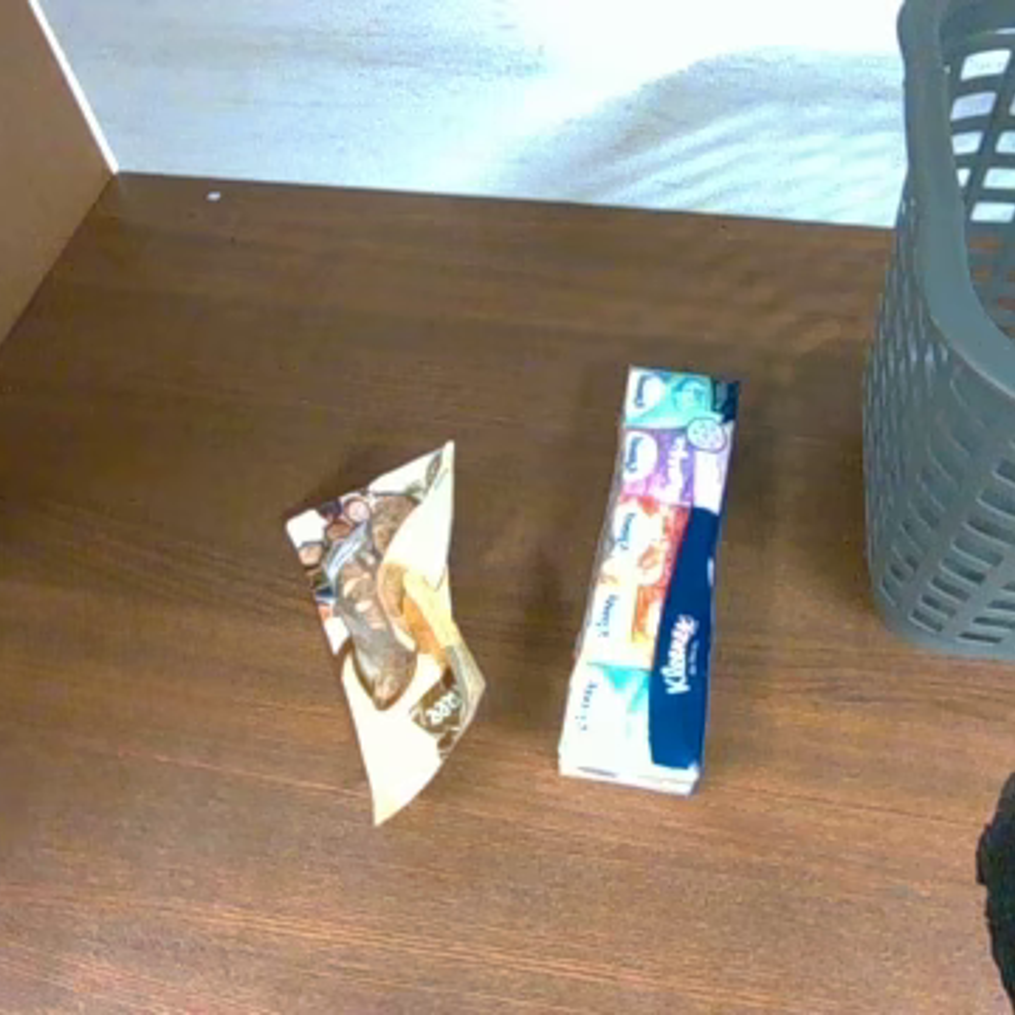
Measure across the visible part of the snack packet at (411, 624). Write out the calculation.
True size ≈ 17.2 cm
Edge pixels: (369, 485), (450, 752)
Size in the image = √((450 − 369)² + (752 − 485)²) = 279 px
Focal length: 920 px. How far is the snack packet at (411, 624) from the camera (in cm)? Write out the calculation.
Distance from the camera = focal length × true size / size in the image = 920 × 17.2 / 279 = 56.7 cm
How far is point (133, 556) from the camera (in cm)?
61.7
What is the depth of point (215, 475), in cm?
65.0
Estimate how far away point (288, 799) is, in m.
0.525
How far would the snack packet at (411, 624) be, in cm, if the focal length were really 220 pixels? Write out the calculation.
Distance from the camera = focal length × true size / size in the image = 220 × 17.2 / 279 = 13.6 cm
